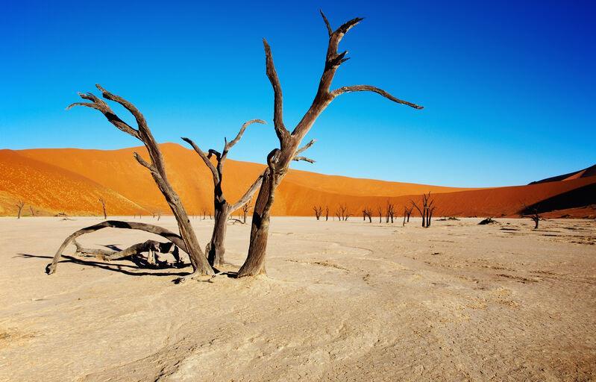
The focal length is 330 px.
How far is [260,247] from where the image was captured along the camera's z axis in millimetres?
5512

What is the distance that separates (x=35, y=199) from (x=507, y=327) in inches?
2318

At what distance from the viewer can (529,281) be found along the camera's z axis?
21.8 feet

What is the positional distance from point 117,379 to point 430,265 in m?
7.63

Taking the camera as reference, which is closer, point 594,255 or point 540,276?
point 540,276

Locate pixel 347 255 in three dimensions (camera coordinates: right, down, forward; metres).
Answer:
(1.51, 1.98, 10.22)

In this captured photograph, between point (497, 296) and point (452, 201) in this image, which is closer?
point (497, 296)

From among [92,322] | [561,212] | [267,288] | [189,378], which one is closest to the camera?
[189,378]

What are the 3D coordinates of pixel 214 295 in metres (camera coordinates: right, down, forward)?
(-1.26, 1.59, 5.03)

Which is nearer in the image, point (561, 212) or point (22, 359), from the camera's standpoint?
point (22, 359)

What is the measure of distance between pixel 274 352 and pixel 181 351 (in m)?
0.90

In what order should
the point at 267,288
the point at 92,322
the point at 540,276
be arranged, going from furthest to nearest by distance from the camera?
the point at 540,276 → the point at 267,288 → the point at 92,322

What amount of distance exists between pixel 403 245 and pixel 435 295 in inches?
325

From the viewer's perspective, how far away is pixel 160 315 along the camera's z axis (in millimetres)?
4219

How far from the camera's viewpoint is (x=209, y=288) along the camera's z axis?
17.4 feet

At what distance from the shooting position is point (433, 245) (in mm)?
13477

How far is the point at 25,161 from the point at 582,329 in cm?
7266

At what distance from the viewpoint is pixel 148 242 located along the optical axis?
7121 mm

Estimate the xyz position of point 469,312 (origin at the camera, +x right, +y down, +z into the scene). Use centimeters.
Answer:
(236, 167, 457)

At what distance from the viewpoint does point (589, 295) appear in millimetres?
5594

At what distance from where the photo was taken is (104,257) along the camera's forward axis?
25.3 ft

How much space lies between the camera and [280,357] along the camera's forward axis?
311 cm

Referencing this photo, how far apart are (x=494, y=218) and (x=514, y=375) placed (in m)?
57.0
